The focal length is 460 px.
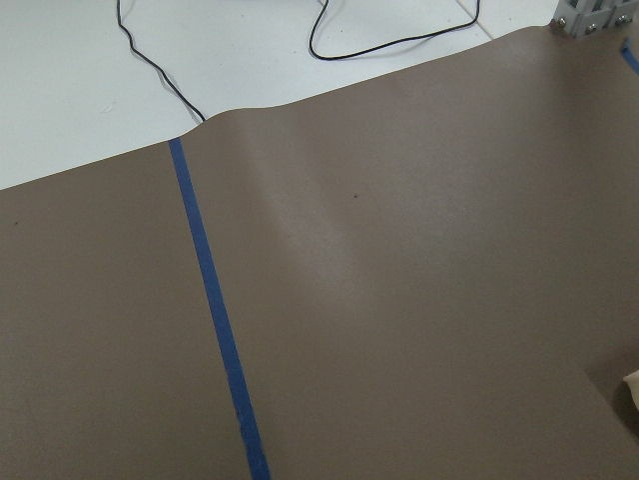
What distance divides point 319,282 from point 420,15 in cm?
48.5

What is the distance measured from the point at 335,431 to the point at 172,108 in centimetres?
45.1

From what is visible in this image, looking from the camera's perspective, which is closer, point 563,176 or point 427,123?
point 563,176

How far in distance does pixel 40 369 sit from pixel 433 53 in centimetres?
54.7

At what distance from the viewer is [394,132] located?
38.3cm

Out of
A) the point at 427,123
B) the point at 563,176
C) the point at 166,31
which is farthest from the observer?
the point at 166,31

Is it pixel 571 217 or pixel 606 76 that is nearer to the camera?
pixel 571 217

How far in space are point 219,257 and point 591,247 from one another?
257 mm

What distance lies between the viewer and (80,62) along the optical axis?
2.064 feet

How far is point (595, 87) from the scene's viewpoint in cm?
39.2

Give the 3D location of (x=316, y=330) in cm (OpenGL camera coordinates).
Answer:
(-0.3, -5.6, -29.8)

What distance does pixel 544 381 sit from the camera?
27.2cm

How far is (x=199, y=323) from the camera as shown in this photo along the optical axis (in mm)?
307

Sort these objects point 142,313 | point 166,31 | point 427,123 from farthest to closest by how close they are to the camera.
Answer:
1. point 166,31
2. point 427,123
3. point 142,313

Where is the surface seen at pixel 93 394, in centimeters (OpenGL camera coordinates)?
(-14.0, -9.4, -28.7)

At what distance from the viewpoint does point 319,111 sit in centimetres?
40.1

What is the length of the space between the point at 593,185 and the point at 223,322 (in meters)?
0.284

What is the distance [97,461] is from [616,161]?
40.9cm

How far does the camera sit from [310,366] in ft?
0.940

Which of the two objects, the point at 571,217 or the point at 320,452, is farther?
the point at 571,217

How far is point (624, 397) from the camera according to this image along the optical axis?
0.867ft

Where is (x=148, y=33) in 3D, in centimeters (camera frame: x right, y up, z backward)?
(-24.2, 29.4, -65.3)

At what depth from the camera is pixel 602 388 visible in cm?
26.8
